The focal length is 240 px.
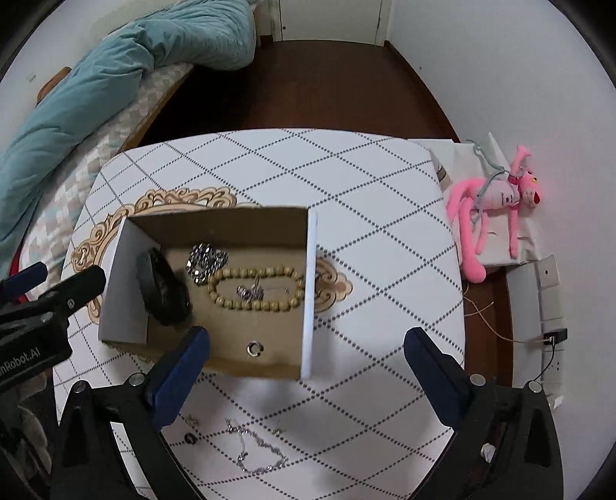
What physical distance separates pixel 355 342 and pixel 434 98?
1356 millimetres

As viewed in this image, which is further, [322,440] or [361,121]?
[361,121]

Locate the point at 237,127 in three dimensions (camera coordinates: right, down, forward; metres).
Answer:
(-0.311, -0.608, 0.922)

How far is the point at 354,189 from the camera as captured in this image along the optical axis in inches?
10.34

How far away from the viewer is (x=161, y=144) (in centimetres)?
30.1

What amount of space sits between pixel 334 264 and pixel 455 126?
1.07m

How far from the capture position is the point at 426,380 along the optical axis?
0.08 m

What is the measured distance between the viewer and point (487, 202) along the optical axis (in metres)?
0.51

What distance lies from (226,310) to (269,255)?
0.226 ft

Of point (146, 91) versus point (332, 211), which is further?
point (146, 91)

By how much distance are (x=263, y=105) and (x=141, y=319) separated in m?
1.14

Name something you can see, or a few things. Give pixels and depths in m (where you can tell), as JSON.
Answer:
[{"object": "power strip", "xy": [551, 299]}, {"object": "teal duvet", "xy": [116, 77]}, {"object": "pink plush toy", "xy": [497, 194], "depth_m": 0.479}, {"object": "black watch", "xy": [162, 288], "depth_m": 0.181}, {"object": "silver chain", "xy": [206, 261]}, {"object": "thin chain", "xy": [257, 450]}]

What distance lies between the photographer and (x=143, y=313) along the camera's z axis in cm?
20.2

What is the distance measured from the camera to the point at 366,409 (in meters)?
0.19

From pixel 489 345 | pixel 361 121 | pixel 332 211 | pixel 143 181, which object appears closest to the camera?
pixel 332 211

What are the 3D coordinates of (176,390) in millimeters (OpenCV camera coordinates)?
(-49, 49, 71)

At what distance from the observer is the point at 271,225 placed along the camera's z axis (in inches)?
7.74

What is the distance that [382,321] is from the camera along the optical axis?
0.21 metres
